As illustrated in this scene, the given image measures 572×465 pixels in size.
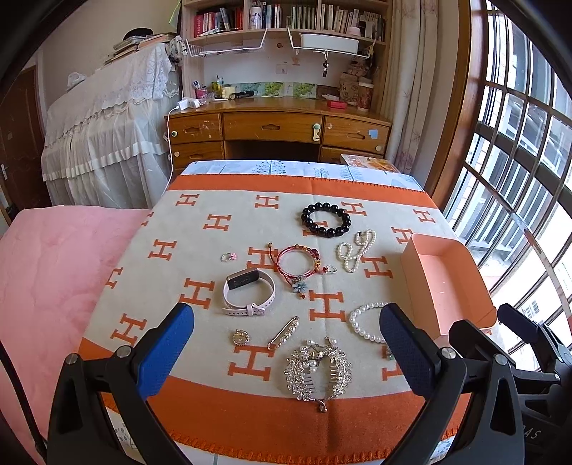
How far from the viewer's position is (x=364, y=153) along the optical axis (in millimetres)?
1003

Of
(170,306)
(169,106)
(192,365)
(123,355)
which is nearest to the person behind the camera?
(123,355)

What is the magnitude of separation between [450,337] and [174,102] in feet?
5.033

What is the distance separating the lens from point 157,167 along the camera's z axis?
109.7cm

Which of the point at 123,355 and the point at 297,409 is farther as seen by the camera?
the point at 297,409

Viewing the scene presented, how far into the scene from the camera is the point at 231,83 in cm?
121.0

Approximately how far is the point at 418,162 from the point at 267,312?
1063mm

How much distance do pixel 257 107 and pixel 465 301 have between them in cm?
107.4

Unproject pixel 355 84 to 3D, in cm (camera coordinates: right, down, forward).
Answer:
(43.2, -96.3, 102.7)

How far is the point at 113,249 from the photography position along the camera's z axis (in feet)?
1.615

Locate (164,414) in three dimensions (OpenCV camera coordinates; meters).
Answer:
(-0.131, 0.187, 0.157)

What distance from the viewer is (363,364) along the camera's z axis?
213mm

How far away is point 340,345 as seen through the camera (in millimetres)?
233

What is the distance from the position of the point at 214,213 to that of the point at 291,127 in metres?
0.767

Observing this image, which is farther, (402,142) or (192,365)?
(402,142)

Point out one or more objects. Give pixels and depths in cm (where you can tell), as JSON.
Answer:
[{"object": "crystal hair comb", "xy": [317, 370], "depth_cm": 21.1}, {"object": "ring", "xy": [227, 256]}, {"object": "small pearl strand", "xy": [352, 257]}, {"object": "pink quilt", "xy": [53, 286]}, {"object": "red cord bracelet", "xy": [298, 263]}, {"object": "black bead bracelet", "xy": [326, 219]}]

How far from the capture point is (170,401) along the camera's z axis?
0.560ft

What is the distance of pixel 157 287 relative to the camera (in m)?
0.278
